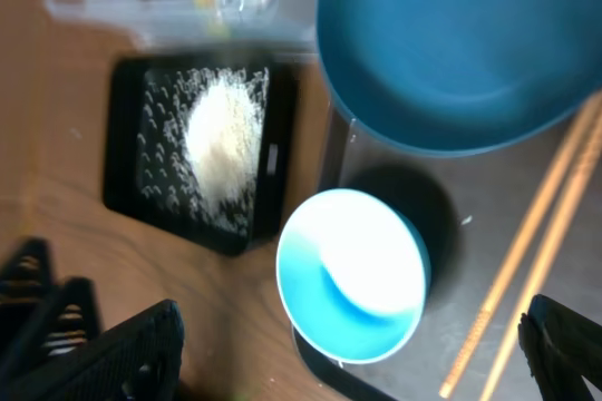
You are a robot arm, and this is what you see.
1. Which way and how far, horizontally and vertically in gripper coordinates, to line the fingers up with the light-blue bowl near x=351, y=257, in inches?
right: 0.1 / down: 3.8
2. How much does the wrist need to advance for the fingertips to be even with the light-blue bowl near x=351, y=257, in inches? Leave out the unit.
7.1
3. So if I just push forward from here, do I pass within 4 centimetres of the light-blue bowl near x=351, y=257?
no
